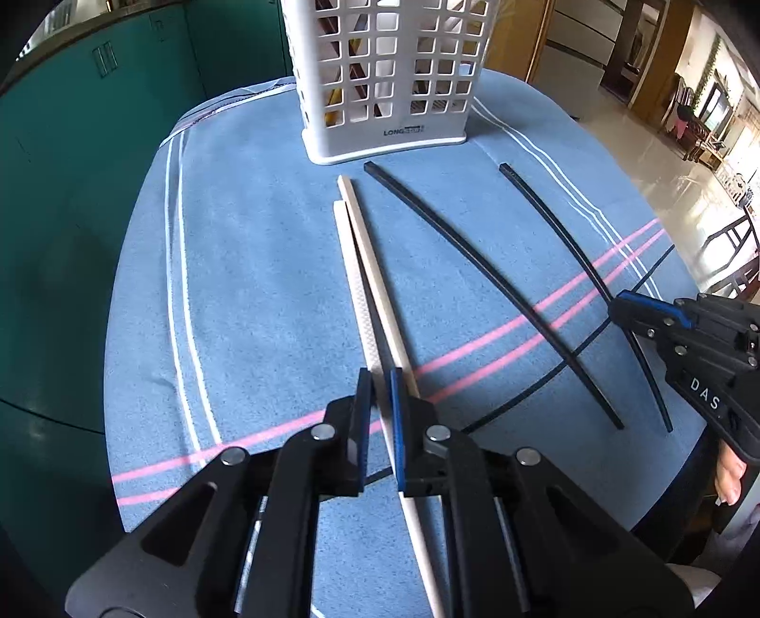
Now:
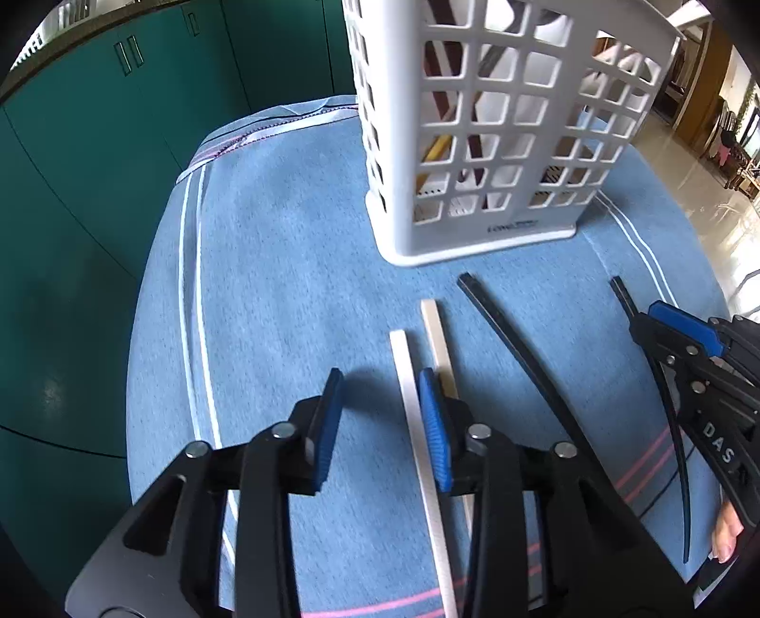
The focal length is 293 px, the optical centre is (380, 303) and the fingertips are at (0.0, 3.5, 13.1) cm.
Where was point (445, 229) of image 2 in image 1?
[352, 134]
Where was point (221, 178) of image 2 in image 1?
[197, 137]
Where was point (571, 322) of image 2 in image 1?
[461, 189]
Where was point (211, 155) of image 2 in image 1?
[188, 125]
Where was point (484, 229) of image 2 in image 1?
[381, 134]
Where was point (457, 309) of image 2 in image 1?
[364, 183]
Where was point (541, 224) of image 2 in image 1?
[429, 130]
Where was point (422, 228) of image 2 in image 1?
[333, 131]
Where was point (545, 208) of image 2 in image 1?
[426, 115]
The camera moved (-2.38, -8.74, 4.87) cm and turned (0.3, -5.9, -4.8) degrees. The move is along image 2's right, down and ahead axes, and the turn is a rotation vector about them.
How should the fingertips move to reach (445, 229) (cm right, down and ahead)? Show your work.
In image 1: (352, 134)
Lens distortion: too large to triangulate
Depth by eye: about 14.0 cm
Right of the camera = (x - centre x) * depth / focal length = (445 - 380) * 14.0 / 293 = 3.1 cm
Down from the camera = (y - centre y) * depth / focal length = (229 - 303) * 14.0 / 293 = -3.5 cm
From the fingertips = (right, down, depth) - fingertips = (3.1, -3.5, 14.0) - (0.0, 3.5, 13.1) = (3.1, -7.0, 0.9) cm
Between the fingers? no
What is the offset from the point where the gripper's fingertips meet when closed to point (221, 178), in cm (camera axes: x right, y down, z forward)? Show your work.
In image 1: (197, 137)
Lens distortion: too large to triangulate
Depth by eye: about 19.5 cm
Right of the camera: about -12.8 cm
Down from the camera: about -10.0 cm
From the fingertips = (right, down, depth) - fingertips = (-12.8, -10.0, 19.5) - (0.0, 3.5, 13.1) = (-12.8, -13.5, 6.4) cm
Between the fingers? no
